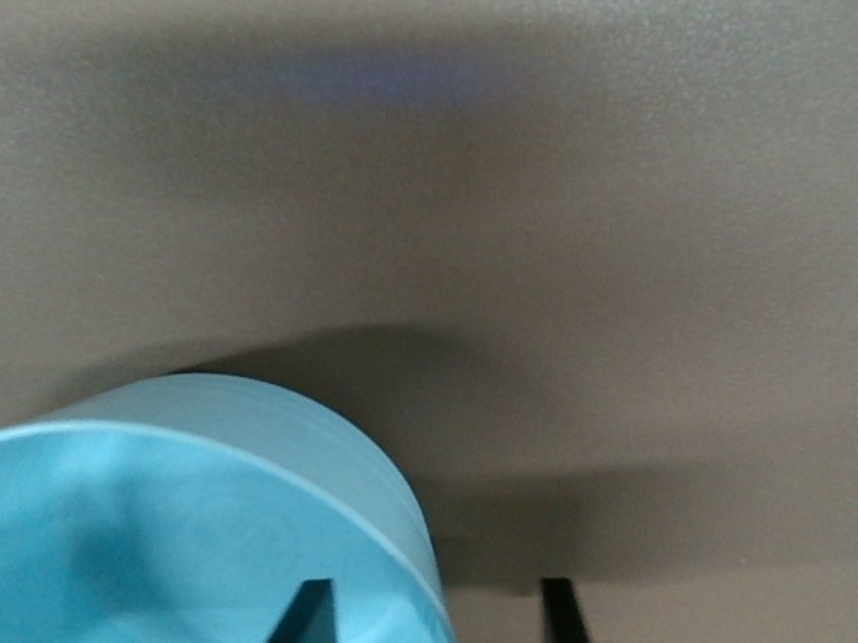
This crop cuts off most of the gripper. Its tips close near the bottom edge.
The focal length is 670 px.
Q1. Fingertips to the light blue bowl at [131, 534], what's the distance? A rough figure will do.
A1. approx. 8 centimetres

